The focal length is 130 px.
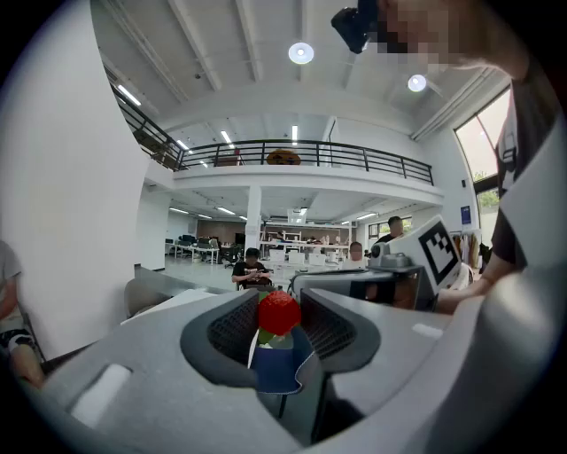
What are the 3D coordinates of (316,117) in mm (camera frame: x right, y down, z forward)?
(1329, -4101, 4191)

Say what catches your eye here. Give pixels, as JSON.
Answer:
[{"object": "strawberry", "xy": [277, 312]}]

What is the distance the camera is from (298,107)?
316.6 centimetres

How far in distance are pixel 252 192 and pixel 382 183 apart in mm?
3060

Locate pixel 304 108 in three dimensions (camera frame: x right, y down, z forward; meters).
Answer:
(0.664, -3.432, 3.169)

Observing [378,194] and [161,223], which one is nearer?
[378,194]

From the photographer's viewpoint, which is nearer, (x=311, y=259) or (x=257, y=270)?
(x=257, y=270)

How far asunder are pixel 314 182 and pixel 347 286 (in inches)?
113.80

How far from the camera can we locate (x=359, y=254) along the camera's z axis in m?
1.77

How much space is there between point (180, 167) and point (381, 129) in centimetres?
637.0

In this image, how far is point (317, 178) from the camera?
2.77m

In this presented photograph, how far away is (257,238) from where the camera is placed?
8.956ft

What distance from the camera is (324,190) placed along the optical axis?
283.3 cm

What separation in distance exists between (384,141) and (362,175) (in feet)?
6.75

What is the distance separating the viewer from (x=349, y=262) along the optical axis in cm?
184.1

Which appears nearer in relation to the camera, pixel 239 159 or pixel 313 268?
pixel 313 268

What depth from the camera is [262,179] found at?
110.86 inches

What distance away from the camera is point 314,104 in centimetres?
303.4
